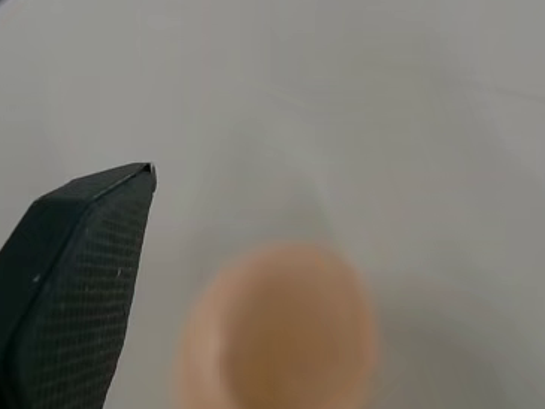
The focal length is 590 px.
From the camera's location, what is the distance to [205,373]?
138 mm

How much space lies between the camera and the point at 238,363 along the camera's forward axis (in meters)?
0.140

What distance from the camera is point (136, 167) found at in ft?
0.330

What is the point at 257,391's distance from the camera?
13.5cm

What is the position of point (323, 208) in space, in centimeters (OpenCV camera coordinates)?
(1.6, 0.1, 18.1)

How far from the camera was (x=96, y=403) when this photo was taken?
0.082m

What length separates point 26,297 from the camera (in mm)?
64

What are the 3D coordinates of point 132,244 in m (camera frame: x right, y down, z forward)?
(-0.022, 0.006, 0.094)

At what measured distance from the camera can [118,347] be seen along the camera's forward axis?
0.297 ft

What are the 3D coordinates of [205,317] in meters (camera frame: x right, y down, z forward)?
(-0.016, 0.027, 0.147)

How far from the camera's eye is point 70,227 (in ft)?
0.237

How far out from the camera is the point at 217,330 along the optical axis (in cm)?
14.5
